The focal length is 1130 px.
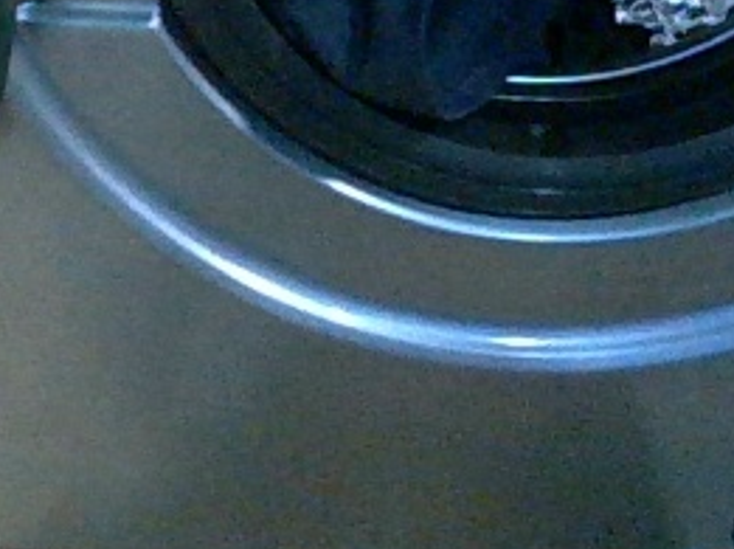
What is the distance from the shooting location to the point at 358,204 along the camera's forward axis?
0.506m

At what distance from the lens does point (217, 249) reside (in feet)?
1.667

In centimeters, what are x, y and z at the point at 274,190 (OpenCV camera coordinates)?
(-4.1, -3.8, 49.3)

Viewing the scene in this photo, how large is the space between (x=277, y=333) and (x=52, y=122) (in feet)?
0.501

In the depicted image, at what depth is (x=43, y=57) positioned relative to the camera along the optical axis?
436 millimetres

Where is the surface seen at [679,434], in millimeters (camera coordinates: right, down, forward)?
(157, 80, 589)

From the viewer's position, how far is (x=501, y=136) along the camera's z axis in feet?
1.820

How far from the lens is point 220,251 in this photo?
0.509 meters

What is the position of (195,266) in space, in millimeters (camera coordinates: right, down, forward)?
(-78, -4, 507)

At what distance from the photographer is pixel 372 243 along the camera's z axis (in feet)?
1.696

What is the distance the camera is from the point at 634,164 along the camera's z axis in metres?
0.530

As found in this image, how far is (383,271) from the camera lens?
20.68 inches

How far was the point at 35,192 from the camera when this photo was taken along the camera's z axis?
479mm

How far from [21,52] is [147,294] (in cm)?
13.9
